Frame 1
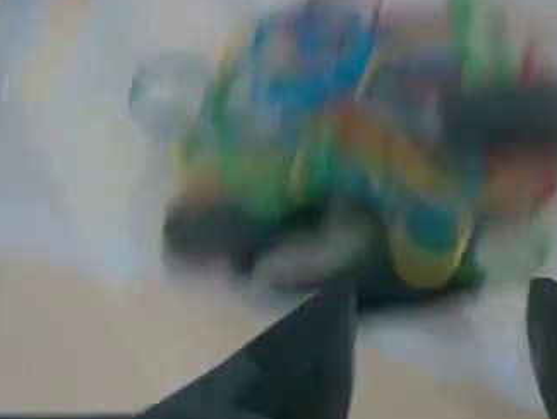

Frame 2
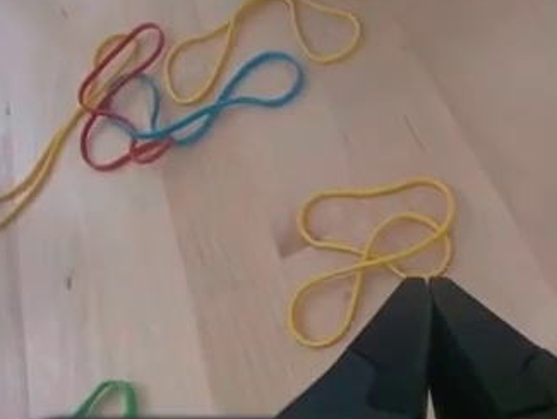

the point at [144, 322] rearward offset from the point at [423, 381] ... 8.0 in
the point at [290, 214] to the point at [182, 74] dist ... 4.7 in
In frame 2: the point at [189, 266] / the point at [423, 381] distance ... 8.3 in
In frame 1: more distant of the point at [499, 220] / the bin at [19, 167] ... the bin at [19, 167]
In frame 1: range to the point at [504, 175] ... 7.7 in
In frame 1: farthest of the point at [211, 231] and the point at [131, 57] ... the point at [131, 57]
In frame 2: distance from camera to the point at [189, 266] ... 10.5 in
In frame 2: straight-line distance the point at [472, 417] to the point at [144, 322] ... 8.4 in
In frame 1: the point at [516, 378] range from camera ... 7.2 in
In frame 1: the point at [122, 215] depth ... 9.3 in
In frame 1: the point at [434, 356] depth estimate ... 7.6 in
